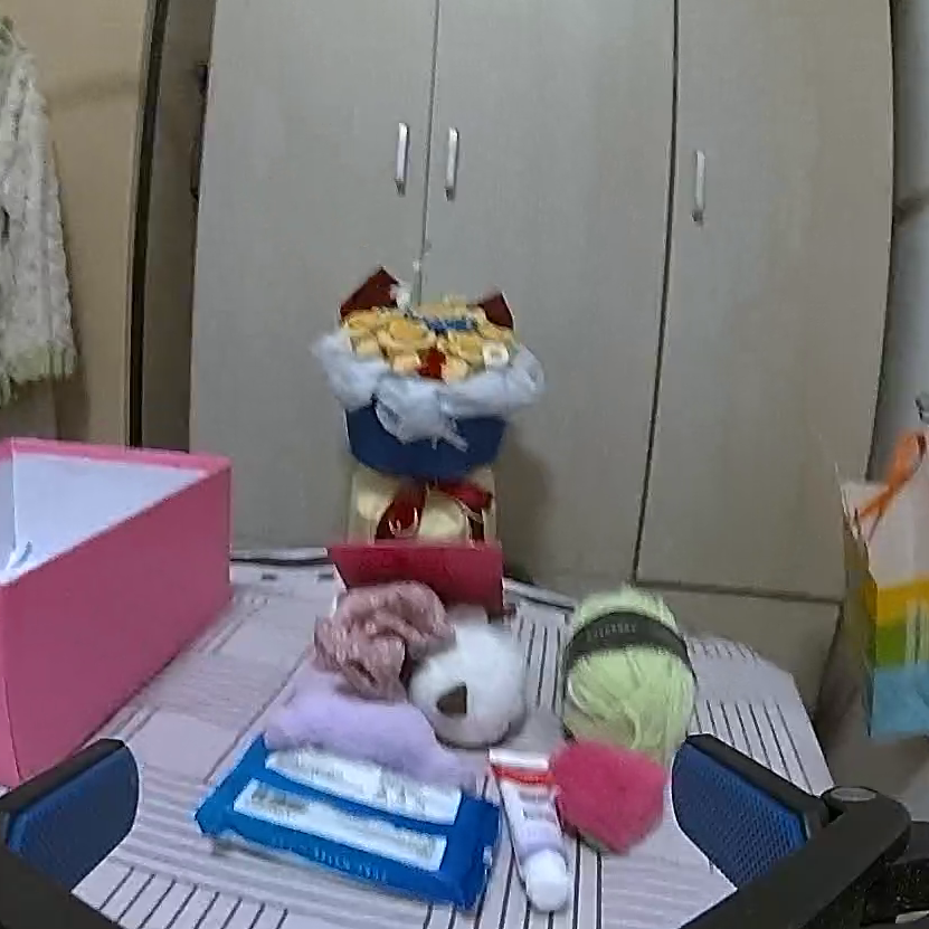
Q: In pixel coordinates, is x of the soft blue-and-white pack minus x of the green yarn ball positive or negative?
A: negative
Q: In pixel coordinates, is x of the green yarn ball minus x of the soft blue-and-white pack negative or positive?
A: positive
